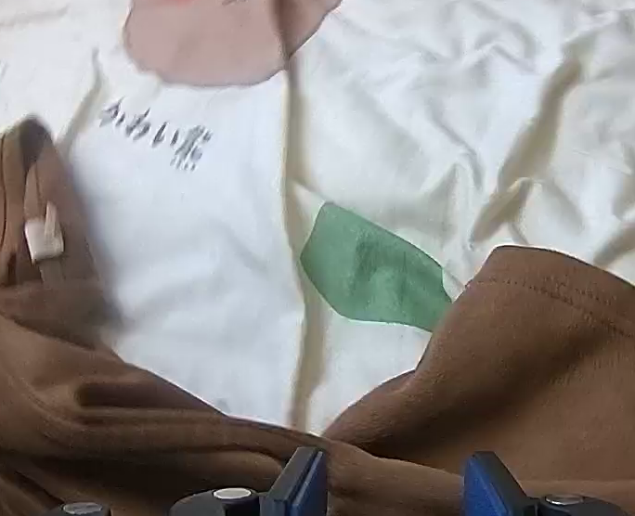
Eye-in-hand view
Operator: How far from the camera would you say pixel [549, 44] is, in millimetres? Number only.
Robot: 333
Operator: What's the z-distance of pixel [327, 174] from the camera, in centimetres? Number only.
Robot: 32.7
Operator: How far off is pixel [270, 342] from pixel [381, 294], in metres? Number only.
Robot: 0.050
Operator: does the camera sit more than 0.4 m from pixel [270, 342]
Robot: Nope.
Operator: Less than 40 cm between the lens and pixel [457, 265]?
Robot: Yep.
